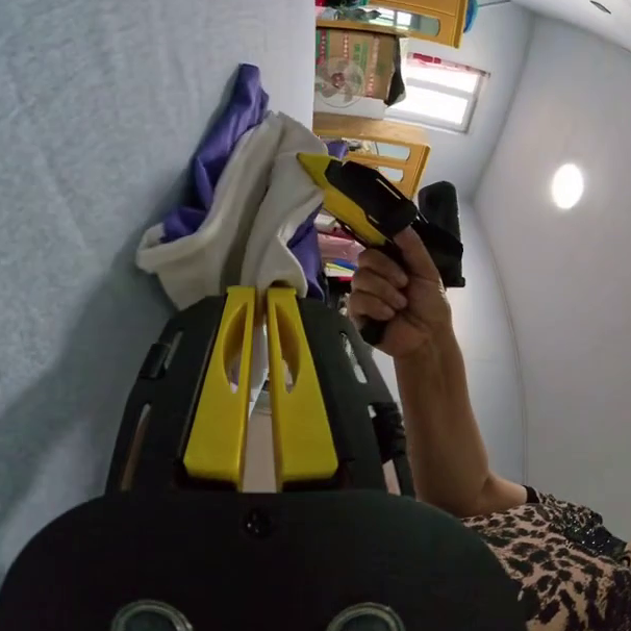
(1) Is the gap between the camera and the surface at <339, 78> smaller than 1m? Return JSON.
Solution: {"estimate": false}
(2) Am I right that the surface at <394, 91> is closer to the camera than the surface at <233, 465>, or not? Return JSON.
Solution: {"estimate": false}
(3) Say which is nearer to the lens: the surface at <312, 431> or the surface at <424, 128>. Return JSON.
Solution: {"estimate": "surface at <312, 431>"}
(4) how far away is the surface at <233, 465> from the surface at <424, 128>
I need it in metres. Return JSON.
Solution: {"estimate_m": 4.54}
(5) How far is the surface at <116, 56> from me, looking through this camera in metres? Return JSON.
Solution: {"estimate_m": 0.07}
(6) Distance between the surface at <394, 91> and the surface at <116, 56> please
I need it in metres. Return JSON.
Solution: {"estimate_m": 3.07}
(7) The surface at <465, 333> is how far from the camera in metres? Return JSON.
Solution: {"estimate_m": 3.29}
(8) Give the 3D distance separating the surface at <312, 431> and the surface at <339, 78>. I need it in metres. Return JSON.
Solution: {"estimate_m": 2.81}
